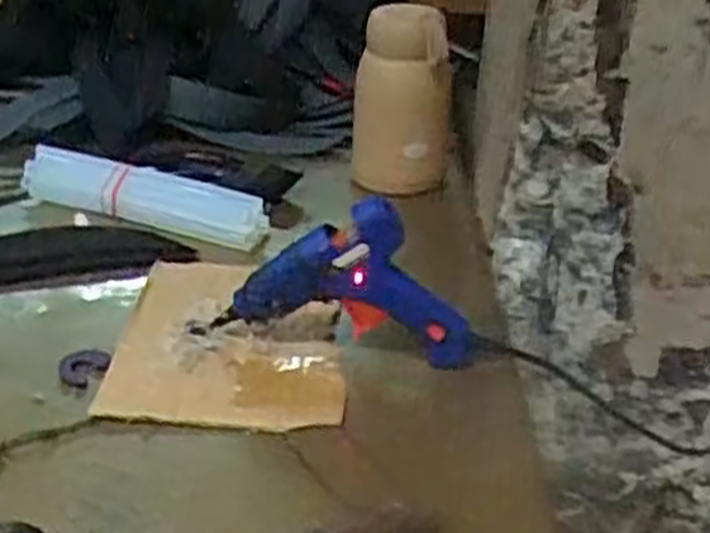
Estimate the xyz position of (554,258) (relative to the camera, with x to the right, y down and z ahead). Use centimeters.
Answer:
(13.2, -0.5, 63.8)

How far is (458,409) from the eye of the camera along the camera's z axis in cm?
50.9

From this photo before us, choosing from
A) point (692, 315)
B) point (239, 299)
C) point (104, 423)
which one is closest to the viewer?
point (104, 423)

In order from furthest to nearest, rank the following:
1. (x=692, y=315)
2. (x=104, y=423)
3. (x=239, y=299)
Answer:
1. (x=692, y=315)
2. (x=239, y=299)
3. (x=104, y=423)

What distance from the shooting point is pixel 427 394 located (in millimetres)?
524

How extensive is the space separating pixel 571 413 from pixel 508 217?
0.456 feet

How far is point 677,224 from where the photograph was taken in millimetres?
577

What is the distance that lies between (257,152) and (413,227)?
15.8cm

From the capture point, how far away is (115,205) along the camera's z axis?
70.4cm

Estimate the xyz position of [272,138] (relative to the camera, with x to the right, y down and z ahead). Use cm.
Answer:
(-7.1, -11.0, 83.4)

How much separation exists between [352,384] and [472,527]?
11.9 cm

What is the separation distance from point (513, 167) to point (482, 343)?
0.493 feet

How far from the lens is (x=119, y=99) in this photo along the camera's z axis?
0.869 meters

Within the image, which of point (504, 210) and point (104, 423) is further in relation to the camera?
point (504, 210)

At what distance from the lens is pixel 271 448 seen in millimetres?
479

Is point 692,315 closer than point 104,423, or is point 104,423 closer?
point 104,423

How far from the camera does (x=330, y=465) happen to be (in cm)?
47.2

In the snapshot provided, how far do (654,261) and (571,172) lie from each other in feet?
0.242

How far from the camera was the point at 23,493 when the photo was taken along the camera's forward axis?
0.438 meters

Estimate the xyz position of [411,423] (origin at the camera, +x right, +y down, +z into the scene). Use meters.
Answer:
(0.029, 0.081, 0.498)

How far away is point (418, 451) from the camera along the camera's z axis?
477mm

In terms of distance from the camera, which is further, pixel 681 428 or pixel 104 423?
pixel 681 428

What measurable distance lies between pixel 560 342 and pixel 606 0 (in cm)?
23.1
